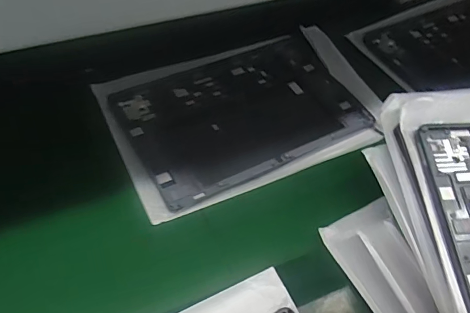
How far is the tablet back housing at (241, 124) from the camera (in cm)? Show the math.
Opposite edges: (137, 156), (329, 72)
Real span ≈ 23.6 cm
Apparent span = √((329 − 137)² + (156 − 72)²) = 210 px
Focal length ≈ 400 px
Distance from the camera = focal length × real span ÷ apparent span = 400 × 23.6 ÷ 210 = 45.0 cm
